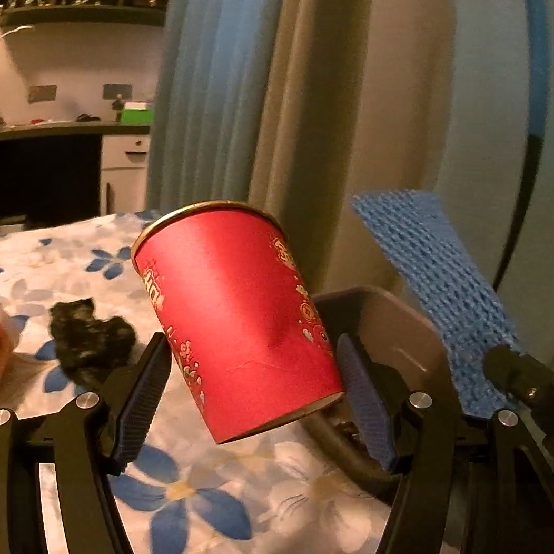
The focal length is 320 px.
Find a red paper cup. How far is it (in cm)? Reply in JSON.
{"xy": [237, 318], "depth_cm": 9.9}
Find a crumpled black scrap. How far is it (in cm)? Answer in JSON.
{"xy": [90, 338], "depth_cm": 23.8}
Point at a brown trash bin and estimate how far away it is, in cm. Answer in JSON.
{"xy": [391, 323], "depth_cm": 41.8}
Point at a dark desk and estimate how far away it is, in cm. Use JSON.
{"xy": [31, 170], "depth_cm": 121.5}
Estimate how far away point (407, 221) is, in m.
0.202
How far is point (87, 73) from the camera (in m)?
1.431
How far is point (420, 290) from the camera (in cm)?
17.4
